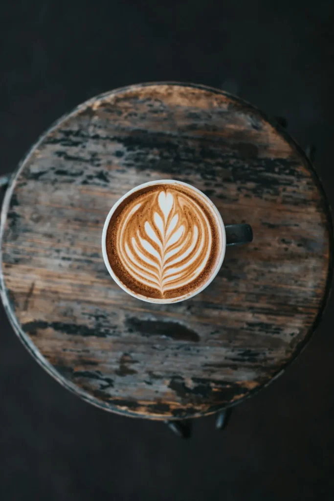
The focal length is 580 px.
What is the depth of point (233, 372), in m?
0.532
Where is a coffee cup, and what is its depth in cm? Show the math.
Pixel: (166, 241)
Edges: (103, 250), (250, 229)
Apparent span = √((250 - 103)² + (250 - 229)²) = 148 px
True span ≈ 12.5 cm
Distance = focal length × true span / apparent span = 580 × 12.5 / 148 = 49.0 cm
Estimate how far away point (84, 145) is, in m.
0.521
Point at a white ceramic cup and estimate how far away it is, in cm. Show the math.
Pixel: (220, 230)
Edges: (102, 252), (250, 229)
Apparent span = √((250 - 102)² + (252 - 229)²) = 150 px
True span ≈ 12.0 cm
Distance = focal length × true span / apparent span = 580 × 12.0 / 150 = 46.4 cm
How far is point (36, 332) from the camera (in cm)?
52.6
